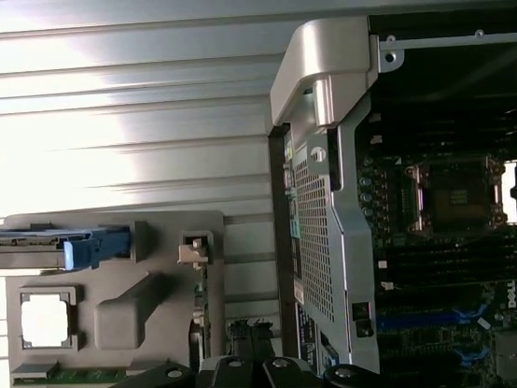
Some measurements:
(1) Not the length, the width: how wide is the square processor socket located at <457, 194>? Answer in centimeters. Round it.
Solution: ~8 centimeters
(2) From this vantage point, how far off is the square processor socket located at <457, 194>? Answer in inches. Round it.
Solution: ~14 inches
